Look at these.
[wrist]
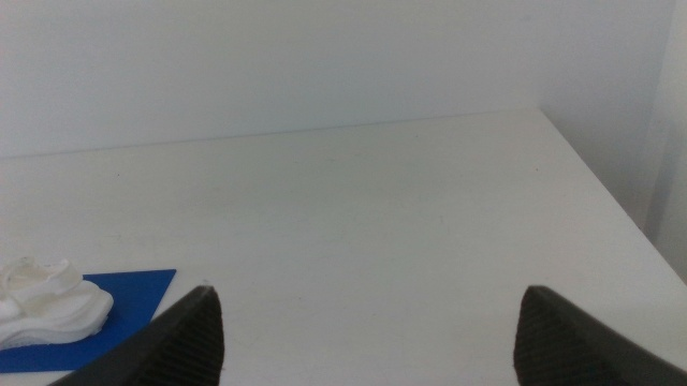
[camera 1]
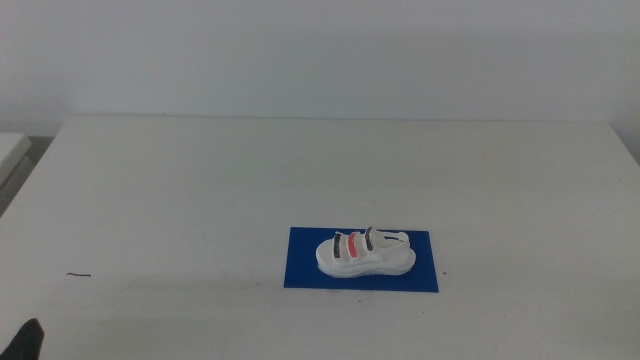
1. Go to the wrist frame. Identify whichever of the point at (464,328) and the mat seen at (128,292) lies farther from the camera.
The mat seen at (128,292).
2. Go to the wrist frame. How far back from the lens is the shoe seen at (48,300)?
Approx. 13.8 inches.
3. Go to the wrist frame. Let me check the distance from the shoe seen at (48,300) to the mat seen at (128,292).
Approx. 2.3 inches.
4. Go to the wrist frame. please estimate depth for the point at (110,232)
Approx. 19.0 inches.
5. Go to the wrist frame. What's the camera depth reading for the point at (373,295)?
Approx. 14.2 inches.
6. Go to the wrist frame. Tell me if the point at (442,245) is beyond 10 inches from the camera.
Yes.
